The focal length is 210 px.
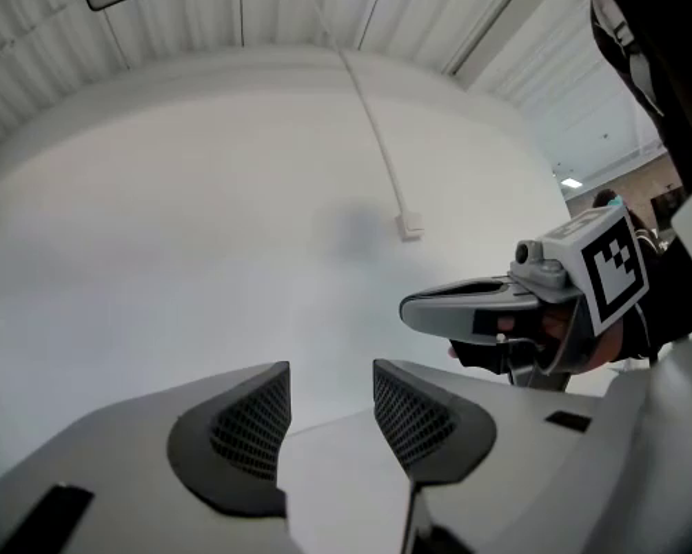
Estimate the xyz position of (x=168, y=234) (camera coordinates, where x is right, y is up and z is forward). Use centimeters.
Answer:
(-53.4, 12.1, 49.6)

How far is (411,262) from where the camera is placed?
0.715 m

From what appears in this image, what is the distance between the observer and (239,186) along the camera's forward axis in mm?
578

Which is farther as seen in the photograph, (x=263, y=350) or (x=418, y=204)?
(x=418, y=204)

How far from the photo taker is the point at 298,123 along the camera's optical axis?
0.671 m

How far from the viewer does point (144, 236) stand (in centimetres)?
47.0

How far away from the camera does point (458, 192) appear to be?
84.7cm

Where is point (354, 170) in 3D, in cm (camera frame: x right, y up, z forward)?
(3.6, 39.2, 70.5)

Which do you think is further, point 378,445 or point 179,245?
point 378,445

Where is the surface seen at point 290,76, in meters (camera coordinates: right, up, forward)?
(-0.248, 0.932, 0.698)

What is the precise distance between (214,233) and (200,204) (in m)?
0.114

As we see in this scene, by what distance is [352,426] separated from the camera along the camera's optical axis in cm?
57.2

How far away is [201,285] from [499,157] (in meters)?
1.671

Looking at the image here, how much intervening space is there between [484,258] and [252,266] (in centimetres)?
92.5

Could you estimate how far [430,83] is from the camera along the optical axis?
3.226 feet

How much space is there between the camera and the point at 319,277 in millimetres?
614

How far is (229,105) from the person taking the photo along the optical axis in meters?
0.600

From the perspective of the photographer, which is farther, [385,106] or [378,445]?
[385,106]

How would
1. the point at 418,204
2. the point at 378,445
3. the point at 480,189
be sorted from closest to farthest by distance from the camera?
the point at 378,445 < the point at 418,204 < the point at 480,189

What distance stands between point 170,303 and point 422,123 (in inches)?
51.04

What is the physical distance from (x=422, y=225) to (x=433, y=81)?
1191mm

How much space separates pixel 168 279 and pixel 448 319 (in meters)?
0.676

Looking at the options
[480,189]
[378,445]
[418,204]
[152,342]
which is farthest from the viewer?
[480,189]
